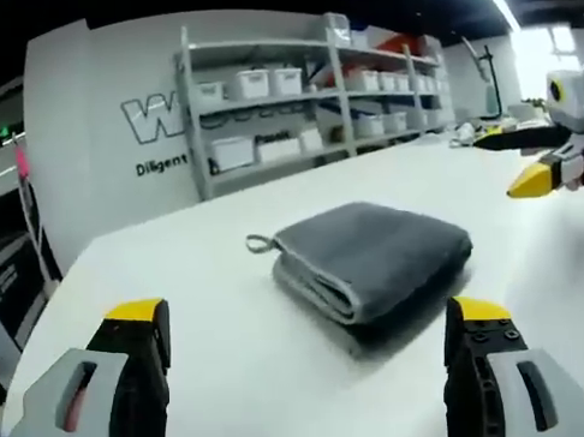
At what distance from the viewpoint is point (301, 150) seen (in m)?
2.631

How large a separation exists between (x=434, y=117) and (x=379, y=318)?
4560 millimetres

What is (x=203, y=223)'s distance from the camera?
0.614m

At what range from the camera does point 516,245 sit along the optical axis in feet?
0.754

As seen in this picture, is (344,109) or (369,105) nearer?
(344,109)

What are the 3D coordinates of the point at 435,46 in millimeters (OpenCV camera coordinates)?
(2890, -3393, 3637)

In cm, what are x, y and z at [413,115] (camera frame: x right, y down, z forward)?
(184.5, -151.9, 330.6)

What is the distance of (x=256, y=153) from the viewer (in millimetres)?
2428

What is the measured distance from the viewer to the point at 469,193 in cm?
42.7

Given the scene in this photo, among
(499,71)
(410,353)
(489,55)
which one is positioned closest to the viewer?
(410,353)

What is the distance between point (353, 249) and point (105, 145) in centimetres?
255.5

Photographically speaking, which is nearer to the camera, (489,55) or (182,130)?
(489,55)

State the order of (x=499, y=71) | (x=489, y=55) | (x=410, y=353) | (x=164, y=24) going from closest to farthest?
1. (x=410, y=353)
2. (x=489, y=55)
3. (x=164, y=24)
4. (x=499, y=71)

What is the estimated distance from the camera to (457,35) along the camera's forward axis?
11.256ft

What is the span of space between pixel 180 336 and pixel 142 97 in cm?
256.2

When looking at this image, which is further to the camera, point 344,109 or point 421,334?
point 344,109

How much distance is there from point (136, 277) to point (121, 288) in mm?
38

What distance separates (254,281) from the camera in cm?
32.2

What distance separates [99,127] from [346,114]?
8.263ft

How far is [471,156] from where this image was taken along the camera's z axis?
28.46 inches

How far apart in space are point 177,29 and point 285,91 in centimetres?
148.6

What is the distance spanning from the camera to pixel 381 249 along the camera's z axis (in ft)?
0.713

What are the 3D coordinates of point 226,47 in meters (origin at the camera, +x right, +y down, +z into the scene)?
(-0.583, -1.434, 1.762)
